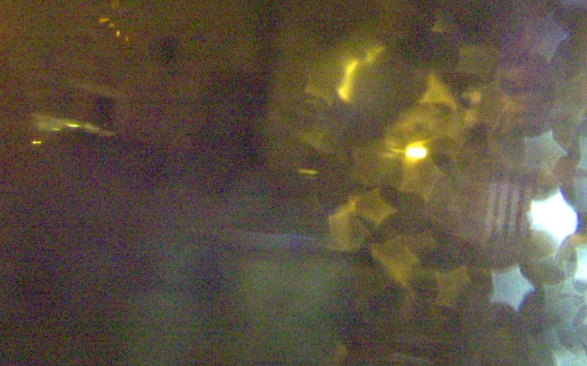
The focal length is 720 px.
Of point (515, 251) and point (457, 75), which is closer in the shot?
point (515, 251)

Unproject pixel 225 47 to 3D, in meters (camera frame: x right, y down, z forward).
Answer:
(-1.30, -2.61, 14.94)

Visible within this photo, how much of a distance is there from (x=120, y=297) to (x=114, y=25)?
10369 mm

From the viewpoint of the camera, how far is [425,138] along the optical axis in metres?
24.0

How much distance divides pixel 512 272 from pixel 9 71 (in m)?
9.64

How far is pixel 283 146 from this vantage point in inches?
627

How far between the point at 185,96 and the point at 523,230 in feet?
36.9

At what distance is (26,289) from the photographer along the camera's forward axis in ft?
10.5

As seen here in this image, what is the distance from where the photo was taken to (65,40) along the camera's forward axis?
41.0 feet

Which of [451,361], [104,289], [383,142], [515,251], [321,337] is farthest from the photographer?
[383,142]

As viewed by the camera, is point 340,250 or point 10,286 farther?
point 340,250

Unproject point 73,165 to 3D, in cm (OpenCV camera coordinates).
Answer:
(-256, -19, 888)

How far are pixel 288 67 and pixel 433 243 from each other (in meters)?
4.99

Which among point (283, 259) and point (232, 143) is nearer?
point (283, 259)

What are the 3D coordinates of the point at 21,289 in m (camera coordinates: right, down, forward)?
(-1.16, 0.45, 3.23)

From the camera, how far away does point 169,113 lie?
14044 mm

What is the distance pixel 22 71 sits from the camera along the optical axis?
38.1ft

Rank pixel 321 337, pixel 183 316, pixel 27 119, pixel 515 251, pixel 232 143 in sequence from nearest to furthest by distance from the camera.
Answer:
pixel 515 251, pixel 183 316, pixel 321 337, pixel 27 119, pixel 232 143

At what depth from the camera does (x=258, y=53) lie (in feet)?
51.6

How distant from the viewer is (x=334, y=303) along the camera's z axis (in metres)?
5.18

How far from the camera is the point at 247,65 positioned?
15488 mm

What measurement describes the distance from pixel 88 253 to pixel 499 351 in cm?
207

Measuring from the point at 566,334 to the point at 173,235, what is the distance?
7504 millimetres
